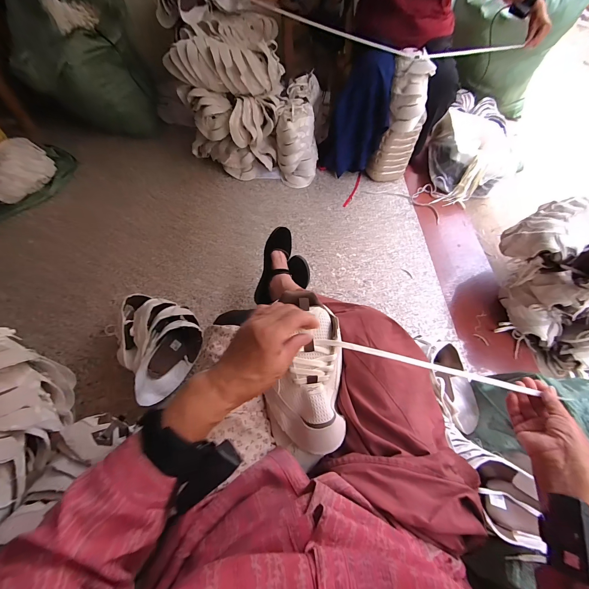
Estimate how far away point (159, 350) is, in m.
0.76
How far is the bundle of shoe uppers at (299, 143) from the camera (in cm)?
125.9
